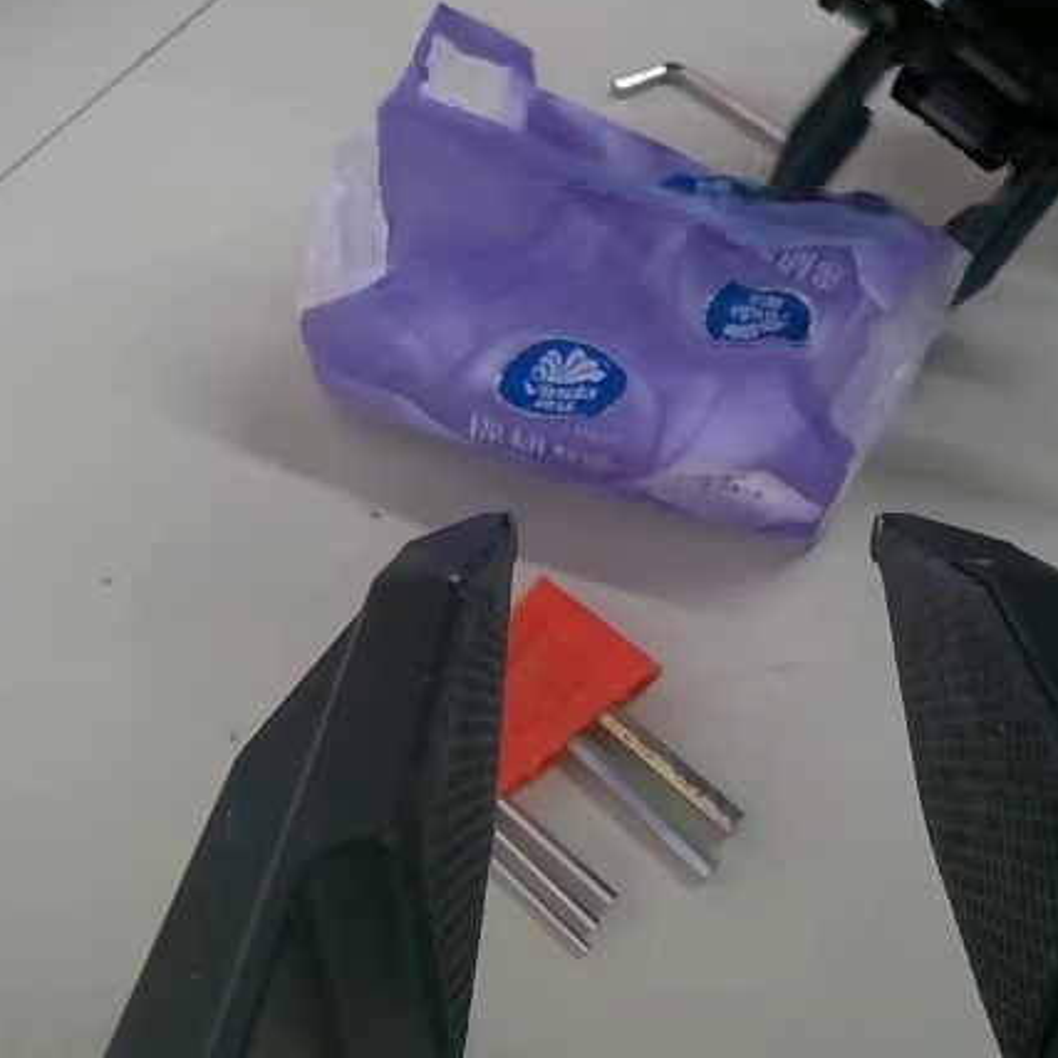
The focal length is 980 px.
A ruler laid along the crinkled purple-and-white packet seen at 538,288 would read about 0.134 m.
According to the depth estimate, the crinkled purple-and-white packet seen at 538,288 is 0.207 m from the camera.
